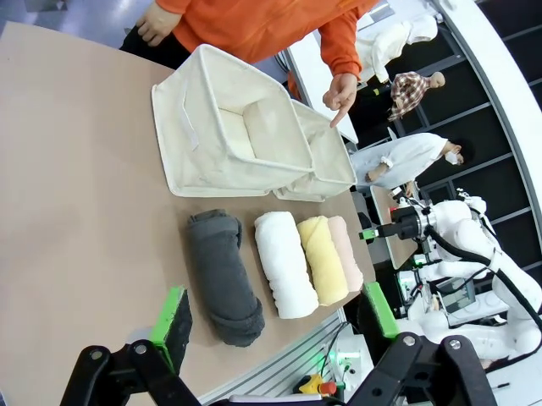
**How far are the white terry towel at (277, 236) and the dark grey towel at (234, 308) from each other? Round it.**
around 19 centimetres

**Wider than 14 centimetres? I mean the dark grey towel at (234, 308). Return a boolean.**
false

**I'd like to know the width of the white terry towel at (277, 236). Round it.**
around 8 centimetres

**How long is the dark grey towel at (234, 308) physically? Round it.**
around 21 centimetres

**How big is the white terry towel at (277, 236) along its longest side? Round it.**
around 21 centimetres

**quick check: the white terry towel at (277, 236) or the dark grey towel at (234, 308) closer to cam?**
the dark grey towel

